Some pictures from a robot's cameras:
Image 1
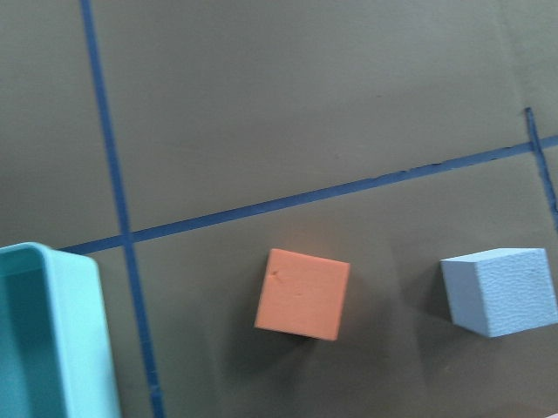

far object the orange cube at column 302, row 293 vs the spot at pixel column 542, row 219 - the spot at pixel column 542, row 219
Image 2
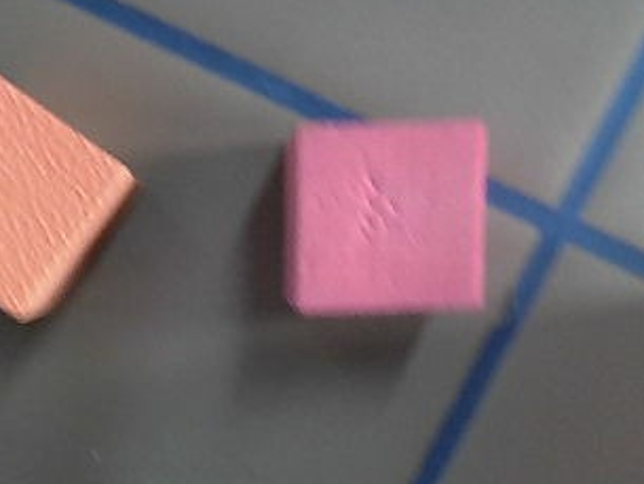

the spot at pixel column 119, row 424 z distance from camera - 0.365 m
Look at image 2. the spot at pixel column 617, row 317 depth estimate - 0.384 m
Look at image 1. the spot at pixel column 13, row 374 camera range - 0.350 m
